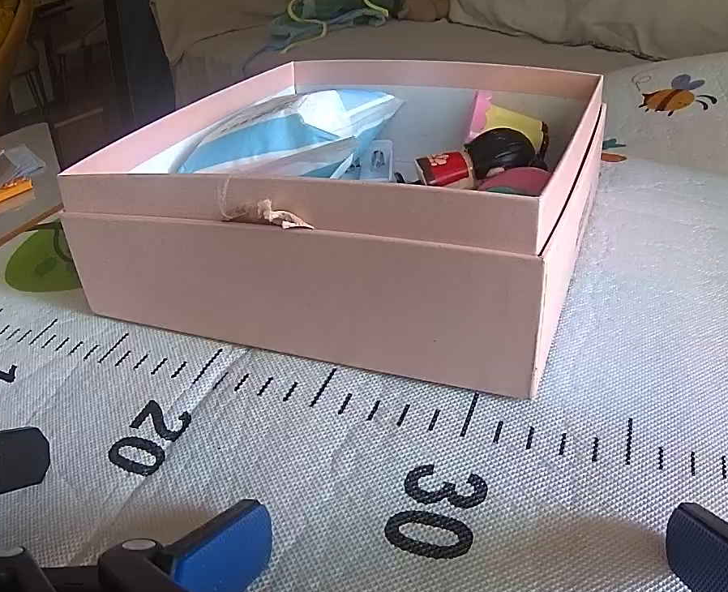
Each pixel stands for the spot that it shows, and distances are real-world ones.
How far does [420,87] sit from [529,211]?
0.208 meters

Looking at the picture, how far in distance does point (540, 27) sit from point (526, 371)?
1.414 meters

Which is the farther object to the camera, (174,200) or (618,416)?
(174,200)

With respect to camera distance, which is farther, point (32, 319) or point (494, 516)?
point (32, 319)

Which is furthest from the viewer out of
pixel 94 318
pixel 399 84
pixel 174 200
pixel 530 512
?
pixel 399 84

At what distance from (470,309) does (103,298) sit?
0.550 feet

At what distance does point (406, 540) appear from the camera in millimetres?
150

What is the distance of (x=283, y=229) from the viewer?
0.624ft

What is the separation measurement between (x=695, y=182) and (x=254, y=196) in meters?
0.293

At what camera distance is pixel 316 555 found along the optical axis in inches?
5.86

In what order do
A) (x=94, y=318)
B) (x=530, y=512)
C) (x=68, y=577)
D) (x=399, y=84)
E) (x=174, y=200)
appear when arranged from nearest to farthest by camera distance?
(x=68, y=577) → (x=530, y=512) → (x=174, y=200) → (x=94, y=318) → (x=399, y=84)

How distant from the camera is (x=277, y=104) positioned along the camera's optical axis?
0.291 meters

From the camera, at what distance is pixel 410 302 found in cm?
18.5

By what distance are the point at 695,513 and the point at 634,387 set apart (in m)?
0.088

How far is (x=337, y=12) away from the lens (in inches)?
58.56

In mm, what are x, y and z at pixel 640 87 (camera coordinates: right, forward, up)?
(280, 563, 227)

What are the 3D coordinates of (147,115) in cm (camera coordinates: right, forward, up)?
(-86.2, 220.4, 71.2)

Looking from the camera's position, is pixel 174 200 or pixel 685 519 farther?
pixel 174 200

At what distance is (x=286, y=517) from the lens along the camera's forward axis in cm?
16.1

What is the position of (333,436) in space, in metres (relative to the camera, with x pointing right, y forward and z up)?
(-0.010, 0.186, -0.044)

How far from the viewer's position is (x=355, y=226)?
180 millimetres

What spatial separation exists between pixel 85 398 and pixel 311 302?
0.323ft

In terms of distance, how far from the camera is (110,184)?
0.713 ft
